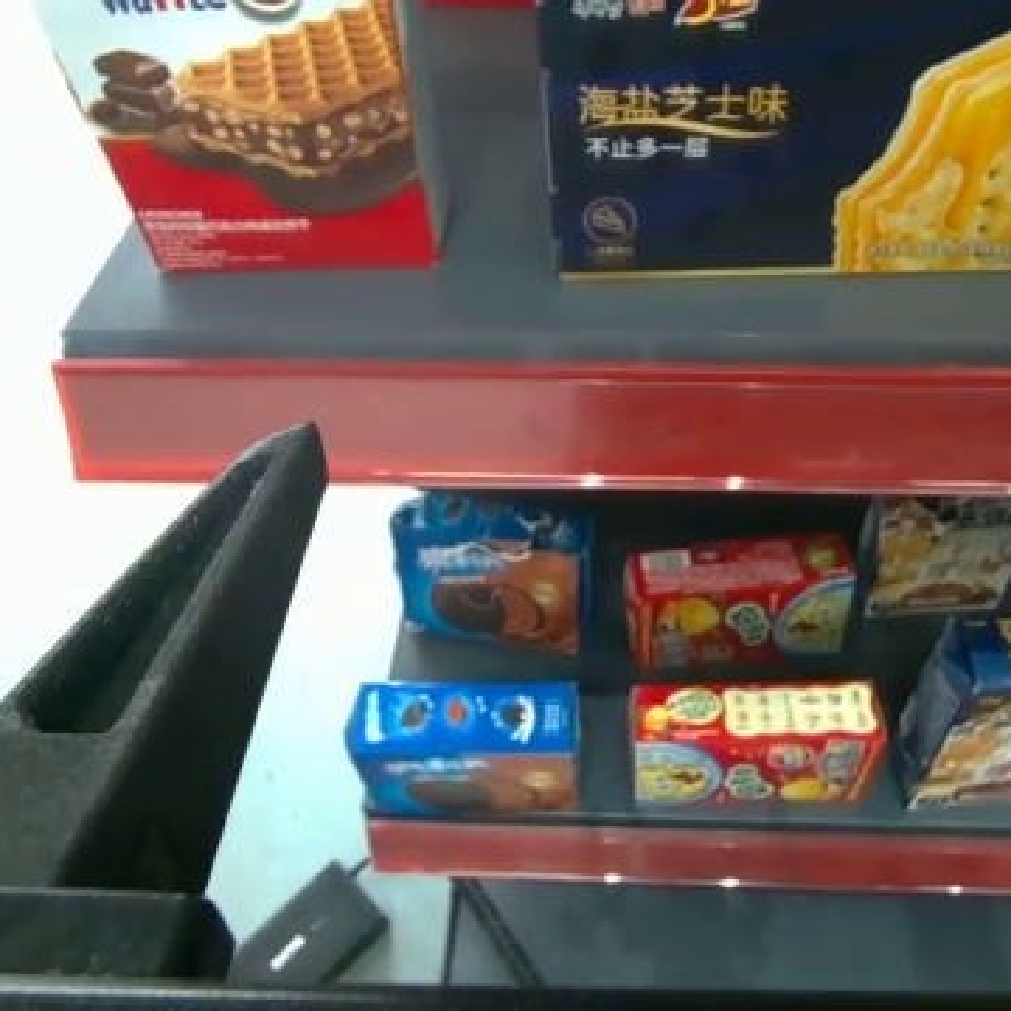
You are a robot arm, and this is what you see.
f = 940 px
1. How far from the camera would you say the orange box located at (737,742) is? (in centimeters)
Roughly 55.2 centimeters from the viewpoint.
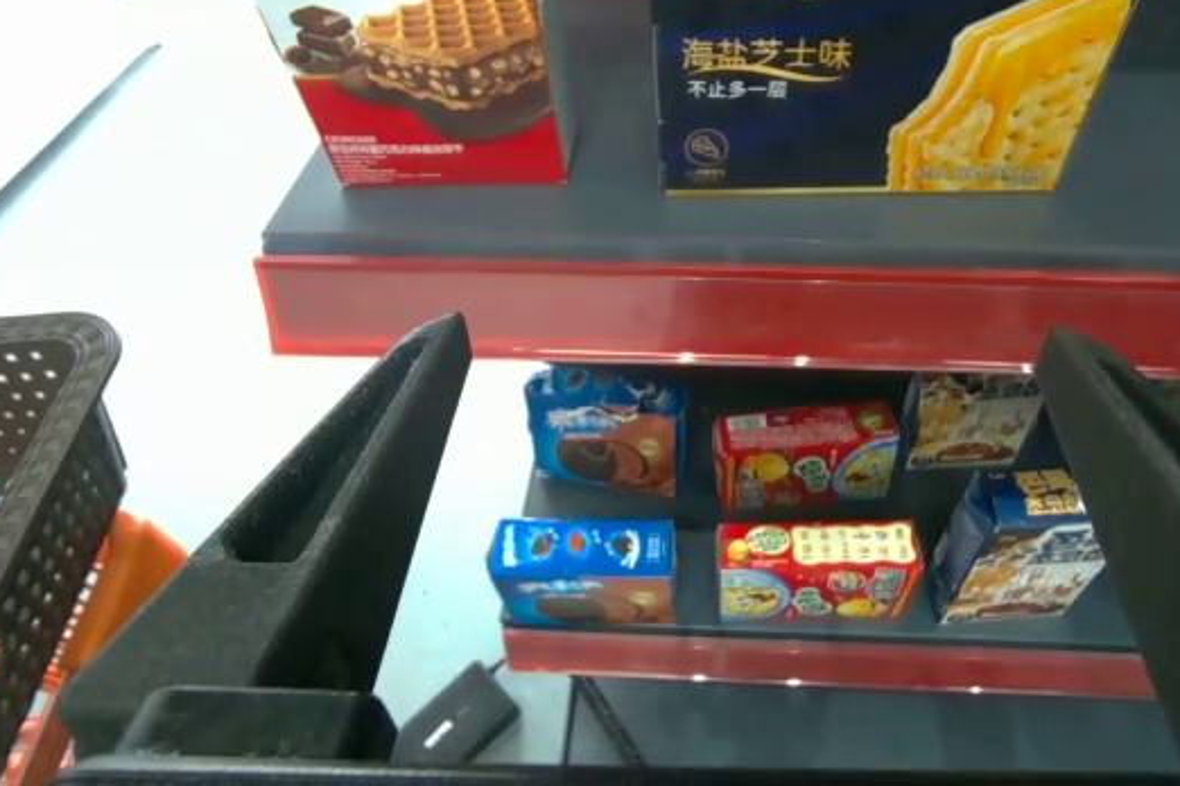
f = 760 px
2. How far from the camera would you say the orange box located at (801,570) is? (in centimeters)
Roughly 55.2 centimeters from the viewpoint.
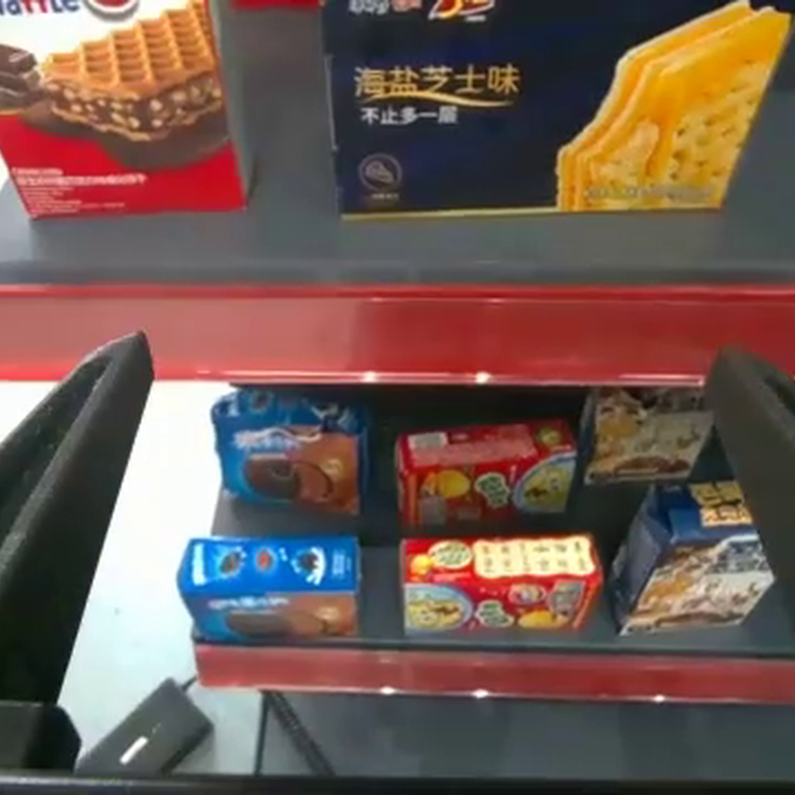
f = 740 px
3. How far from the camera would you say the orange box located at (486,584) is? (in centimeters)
Roughly 55.5 centimeters from the viewpoint.
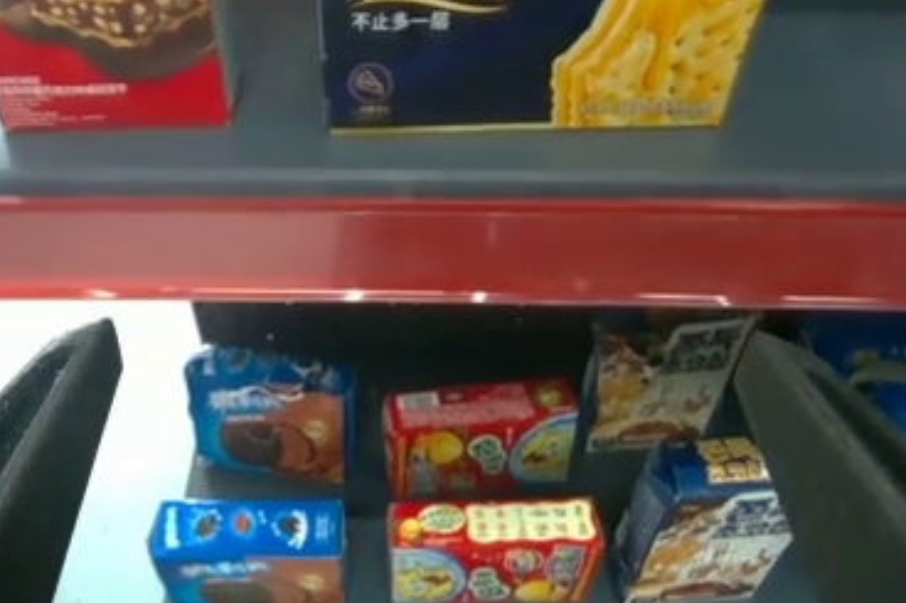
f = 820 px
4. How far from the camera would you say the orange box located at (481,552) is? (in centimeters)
Roughly 57.6 centimeters from the viewpoint.
